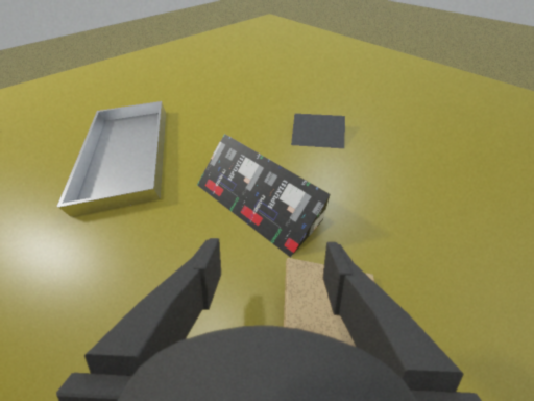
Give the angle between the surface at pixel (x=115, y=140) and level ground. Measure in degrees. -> 0
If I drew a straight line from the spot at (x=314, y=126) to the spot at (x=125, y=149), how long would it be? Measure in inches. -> 9.9
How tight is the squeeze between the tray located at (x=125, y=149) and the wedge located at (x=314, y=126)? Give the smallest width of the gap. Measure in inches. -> 6.5
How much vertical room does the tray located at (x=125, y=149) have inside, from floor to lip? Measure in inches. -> 0.6
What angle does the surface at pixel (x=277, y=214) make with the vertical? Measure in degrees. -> 53
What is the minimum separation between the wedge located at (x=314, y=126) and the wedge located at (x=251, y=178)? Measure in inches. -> 2.8
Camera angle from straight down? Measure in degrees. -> 38
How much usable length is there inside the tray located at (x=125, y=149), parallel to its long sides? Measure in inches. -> 6.9
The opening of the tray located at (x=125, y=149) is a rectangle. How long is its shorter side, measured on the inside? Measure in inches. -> 3.4
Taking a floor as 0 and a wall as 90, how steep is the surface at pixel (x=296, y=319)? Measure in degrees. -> 17
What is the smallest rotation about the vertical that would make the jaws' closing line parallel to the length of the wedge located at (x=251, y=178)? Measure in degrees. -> 39
